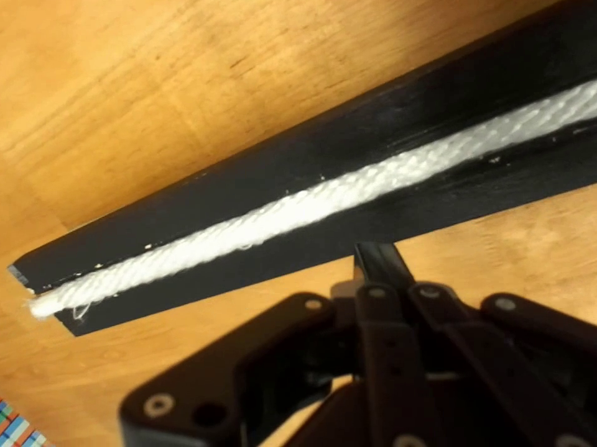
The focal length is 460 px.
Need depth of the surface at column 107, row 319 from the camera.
Its depth is about 0.301 m.
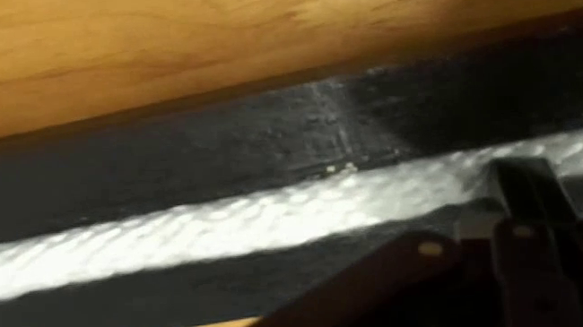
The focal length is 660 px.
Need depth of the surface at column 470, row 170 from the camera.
Its depth is about 0.162 m.
